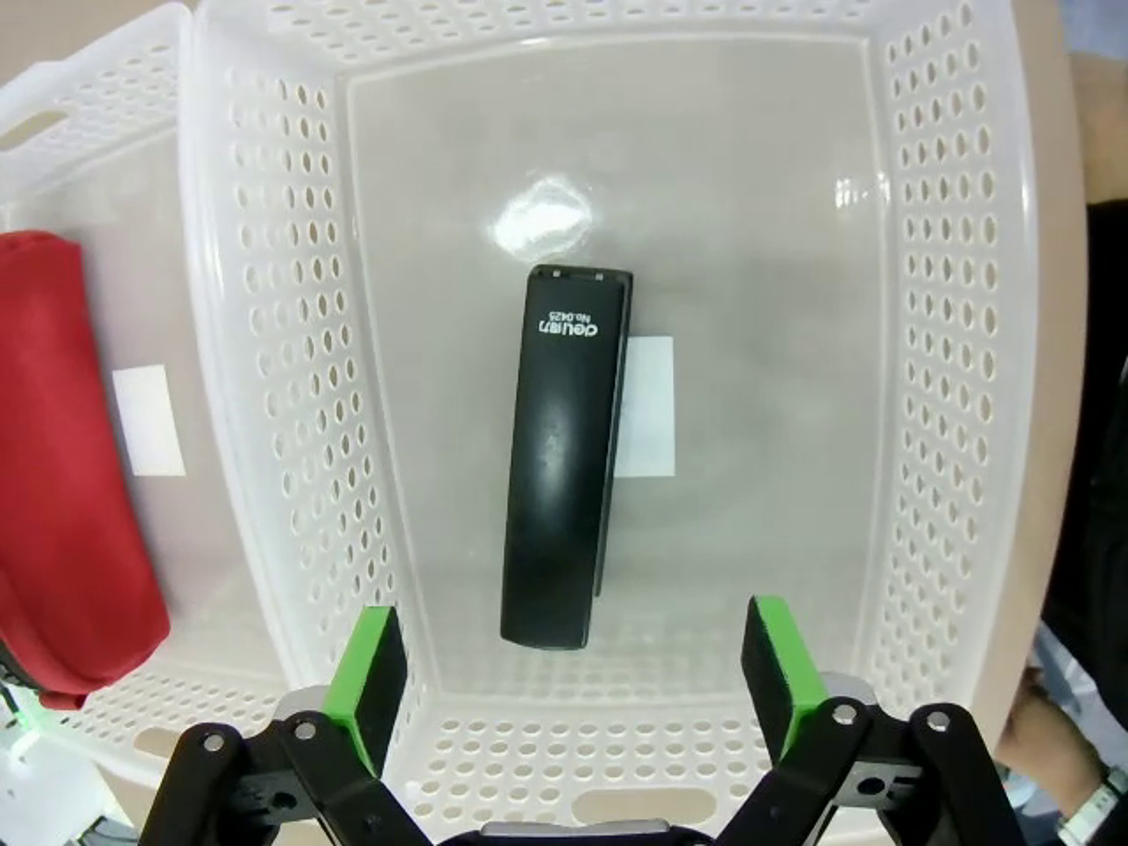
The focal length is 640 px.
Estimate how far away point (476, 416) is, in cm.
22.8
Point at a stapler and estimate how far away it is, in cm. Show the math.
Position in the image: (564, 455)
Endpoints: (544, 649), (581, 269)
Apparent span = sqrt((581 - 544)^2 + (649 - 269)^2) = 382 px
Physical span: about 11.5 cm
Depth = focal length * physical span / apparent span = 640 * 11.5 / 382 = 19.3 cm
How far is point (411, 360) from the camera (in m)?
0.23
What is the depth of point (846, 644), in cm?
23.6
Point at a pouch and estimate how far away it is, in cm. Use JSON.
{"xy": [64, 476], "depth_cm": 21.3}
